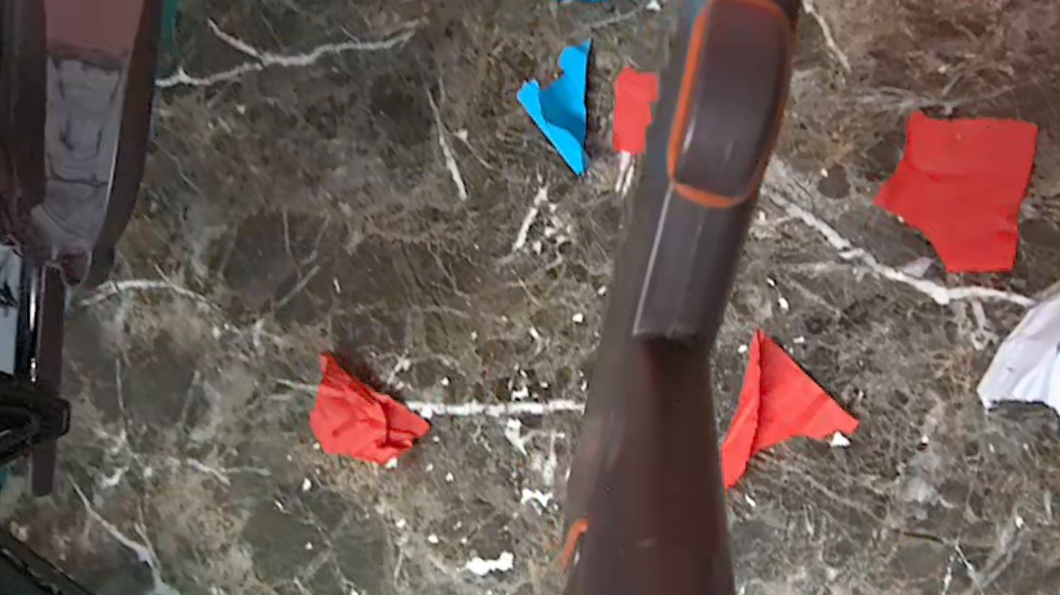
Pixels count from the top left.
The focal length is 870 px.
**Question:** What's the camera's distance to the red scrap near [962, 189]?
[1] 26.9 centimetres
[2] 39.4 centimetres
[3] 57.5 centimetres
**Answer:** [2] 39.4 centimetres

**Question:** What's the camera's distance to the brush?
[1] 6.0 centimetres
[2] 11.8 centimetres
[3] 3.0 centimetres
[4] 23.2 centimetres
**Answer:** [2] 11.8 centimetres

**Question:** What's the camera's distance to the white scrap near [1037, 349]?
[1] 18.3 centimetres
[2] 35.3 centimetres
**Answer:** [2] 35.3 centimetres

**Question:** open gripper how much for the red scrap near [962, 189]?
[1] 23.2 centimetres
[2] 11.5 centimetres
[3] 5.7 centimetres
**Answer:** [3] 5.7 centimetres

